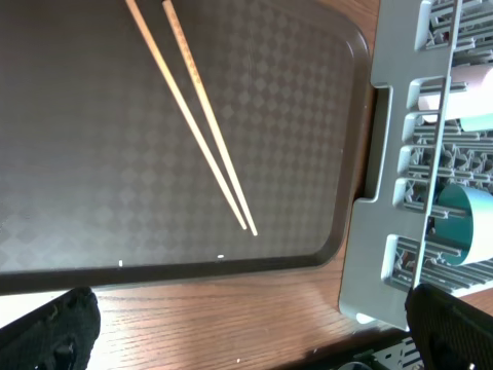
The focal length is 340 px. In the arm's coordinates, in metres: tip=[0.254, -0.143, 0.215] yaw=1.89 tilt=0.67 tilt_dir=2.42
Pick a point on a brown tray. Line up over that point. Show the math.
Brown tray: at (68, 186)
Where the gripper would land: (98, 194)
Gap right in the image ≈ -0.022 m
Gap up in the image ≈ 0.008 m
Image right, in the arm's axes = (cos(yaw), sin(yaw)) = (cos(1.89), sin(1.89)) = (-0.314, 0.949)
Image up, in the arm's axes = (-sin(yaw), cos(yaw)) = (-0.949, -0.314)
Move = gap right · image right + gap up · image up = -0.022 · (-0.314, 0.949) + 0.008 · (-0.949, -0.314) = (-0.001, -0.023) m
Goal = tip + move = (0.254, -0.143) + (-0.001, -0.023) = (0.253, -0.166) m
Length of the move = √((-0.001)² + (-0.023)²) = 0.023 m
Lined up already (within 0.02 m)? 0.023 ≥ 0.02, so no
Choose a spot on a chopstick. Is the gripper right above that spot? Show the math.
Chopstick: at (173, 21)
Where the gripper would land: (98, 194)
Gap right in the image ≈ 0.067 m
Gap up in the image ≈ 0.148 m
Image right, in the arm's axes = (cos(yaw), sin(yaw)) = (cos(1.89), sin(1.89)) = (-0.314, 0.949)
Image up, in the arm's axes = (-sin(yaw), cos(yaw)) = (-0.949, -0.314)
Move = gap right · image right + gap up · image up = 0.067 · (-0.314, 0.949) + 0.148 · (-0.949, -0.314) = (-0.161, 0.017) m
Goal = tip + move = (0.254, -0.143) + (-0.161, 0.017) = (0.093, -0.126) m
Length of the move = √((-0.161)² + 0.017²) = 0.162 m
Lined up (within 0.02 m)? 0.162 ≥ 0.02, so no
